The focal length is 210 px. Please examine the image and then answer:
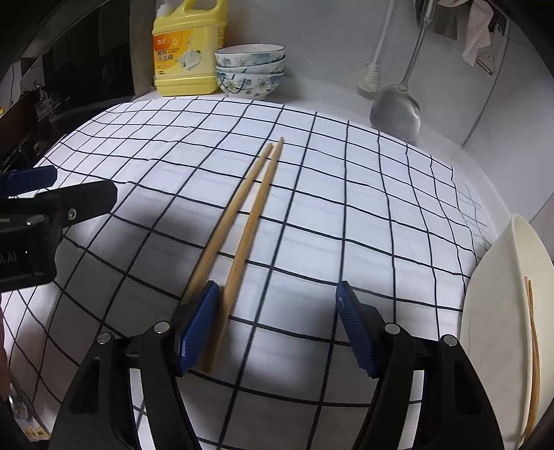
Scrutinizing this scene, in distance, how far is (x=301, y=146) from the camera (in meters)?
0.227

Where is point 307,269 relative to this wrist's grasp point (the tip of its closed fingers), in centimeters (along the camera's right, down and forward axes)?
(1.9, -1.5, 1.1)

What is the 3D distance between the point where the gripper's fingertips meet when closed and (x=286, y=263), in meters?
0.022

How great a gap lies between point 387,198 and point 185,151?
0.718 ft

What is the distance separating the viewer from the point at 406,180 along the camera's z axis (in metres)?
0.227

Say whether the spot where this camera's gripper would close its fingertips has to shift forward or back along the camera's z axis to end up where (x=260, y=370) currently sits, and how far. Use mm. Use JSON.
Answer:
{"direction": "back", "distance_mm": 30}

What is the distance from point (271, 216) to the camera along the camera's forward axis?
162 mm

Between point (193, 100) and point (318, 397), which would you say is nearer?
point (318, 397)

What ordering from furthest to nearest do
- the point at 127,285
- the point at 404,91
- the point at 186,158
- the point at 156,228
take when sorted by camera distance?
1. the point at 404,91
2. the point at 186,158
3. the point at 156,228
4. the point at 127,285

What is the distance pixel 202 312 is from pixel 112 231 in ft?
0.376

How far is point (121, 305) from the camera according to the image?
104mm

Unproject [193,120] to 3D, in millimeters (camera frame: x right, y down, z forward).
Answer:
(-115, -157, 240)

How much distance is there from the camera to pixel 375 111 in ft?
0.904

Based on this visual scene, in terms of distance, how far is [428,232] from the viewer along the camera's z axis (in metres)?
0.178

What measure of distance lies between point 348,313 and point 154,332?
8.8cm

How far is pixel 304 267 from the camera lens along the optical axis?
5.54 inches

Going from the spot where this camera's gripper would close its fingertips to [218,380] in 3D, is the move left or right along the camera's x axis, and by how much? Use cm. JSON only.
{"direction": "left", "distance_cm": 3.3}

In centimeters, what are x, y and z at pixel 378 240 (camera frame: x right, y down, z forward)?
(8.3, 0.4, 16.3)

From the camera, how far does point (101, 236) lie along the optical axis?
0.418 feet

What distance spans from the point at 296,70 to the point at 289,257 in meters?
0.377

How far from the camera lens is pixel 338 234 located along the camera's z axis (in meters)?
0.161

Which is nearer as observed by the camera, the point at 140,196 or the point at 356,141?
the point at 140,196

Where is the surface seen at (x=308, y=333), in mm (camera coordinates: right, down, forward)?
(18, 57, 115)

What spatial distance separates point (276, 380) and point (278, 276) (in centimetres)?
6.5

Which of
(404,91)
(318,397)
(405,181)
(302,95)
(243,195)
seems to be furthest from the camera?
(302,95)

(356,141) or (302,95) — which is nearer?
(356,141)

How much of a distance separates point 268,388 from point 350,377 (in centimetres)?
4.8
